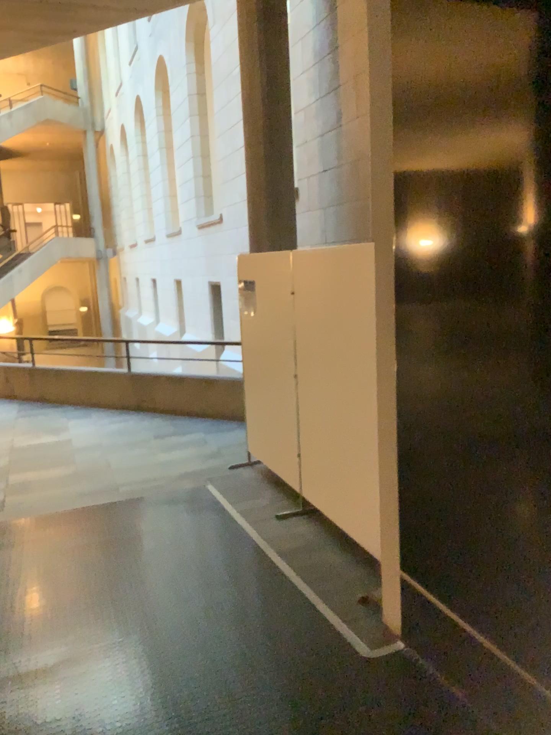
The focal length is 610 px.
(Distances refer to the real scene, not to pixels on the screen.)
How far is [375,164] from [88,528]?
320cm

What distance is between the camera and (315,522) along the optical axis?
4.37m

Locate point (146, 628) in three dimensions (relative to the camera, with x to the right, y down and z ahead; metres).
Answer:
(-0.61, 1.28, 2.91)

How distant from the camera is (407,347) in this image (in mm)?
2486

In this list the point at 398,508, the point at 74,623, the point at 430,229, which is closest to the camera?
the point at 430,229

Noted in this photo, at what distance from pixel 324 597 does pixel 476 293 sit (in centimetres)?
190

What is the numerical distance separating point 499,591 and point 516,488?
1.31 feet

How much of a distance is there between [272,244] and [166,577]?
2.61 metres

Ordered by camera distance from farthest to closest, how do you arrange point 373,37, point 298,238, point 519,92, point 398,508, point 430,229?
point 298,238
point 398,508
point 373,37
point 430,229
point 519,92

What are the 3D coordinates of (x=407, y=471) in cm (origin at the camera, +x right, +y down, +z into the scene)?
(57, 48, 262)

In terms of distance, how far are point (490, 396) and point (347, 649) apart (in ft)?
4.46

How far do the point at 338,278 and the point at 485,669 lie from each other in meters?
2.16

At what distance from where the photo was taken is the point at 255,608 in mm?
3043

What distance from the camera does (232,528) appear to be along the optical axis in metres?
4.19

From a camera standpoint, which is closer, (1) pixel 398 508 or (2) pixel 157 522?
(1) pixel 398 508

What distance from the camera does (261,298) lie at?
4953 mm

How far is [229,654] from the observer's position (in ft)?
8.73

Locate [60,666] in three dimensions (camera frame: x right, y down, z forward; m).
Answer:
(-0.93, 1.33, 2.65)

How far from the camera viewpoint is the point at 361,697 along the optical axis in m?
2.33

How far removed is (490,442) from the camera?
202 cm

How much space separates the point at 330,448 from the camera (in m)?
4.02

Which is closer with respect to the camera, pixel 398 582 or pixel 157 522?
pixel 398 582

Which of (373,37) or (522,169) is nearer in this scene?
(522,169)
